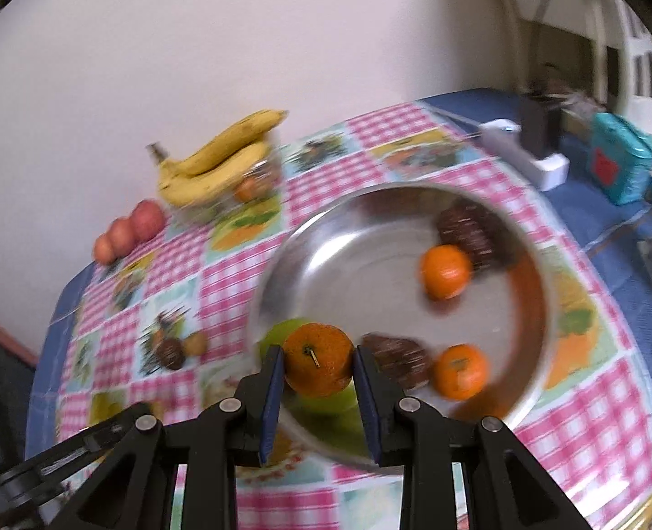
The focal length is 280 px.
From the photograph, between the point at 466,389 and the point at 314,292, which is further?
the point at 314,292

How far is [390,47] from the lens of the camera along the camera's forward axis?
0.363 metres

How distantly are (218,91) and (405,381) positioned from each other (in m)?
0.492

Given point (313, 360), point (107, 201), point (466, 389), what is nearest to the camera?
point (313, 360)

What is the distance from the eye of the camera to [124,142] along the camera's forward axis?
1.310 feet

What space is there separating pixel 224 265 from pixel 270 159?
0.517 ft

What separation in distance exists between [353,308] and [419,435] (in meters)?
0.169

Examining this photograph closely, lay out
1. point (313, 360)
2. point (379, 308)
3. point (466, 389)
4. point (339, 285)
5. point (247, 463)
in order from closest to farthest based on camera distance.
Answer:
point (247, 463)
point (313, 360)
point (466, 389)
point (379, 308)
point (339, 285)

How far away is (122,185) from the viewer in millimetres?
459

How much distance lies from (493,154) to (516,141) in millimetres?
36

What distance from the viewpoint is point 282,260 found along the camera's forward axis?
0.249 meters

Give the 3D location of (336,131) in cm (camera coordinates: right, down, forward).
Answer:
(2.0, -22.9, 43.7)

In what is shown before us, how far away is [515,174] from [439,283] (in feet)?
0.576

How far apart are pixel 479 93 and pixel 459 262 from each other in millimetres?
444

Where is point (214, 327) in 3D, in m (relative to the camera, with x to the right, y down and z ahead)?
(-0.116, 0.064, 0.269)

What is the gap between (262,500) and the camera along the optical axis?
149 mm

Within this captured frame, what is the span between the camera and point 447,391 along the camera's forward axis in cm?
14.5

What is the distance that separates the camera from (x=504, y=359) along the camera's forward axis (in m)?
0.158

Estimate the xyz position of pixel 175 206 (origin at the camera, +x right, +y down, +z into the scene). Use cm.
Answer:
(-21.5, -8.7, 35.5)

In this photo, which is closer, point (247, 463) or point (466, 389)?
point (247, 463)

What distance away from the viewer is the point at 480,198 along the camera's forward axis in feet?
0.683

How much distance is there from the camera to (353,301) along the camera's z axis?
0.232 meters

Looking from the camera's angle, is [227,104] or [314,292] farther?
[227,104]
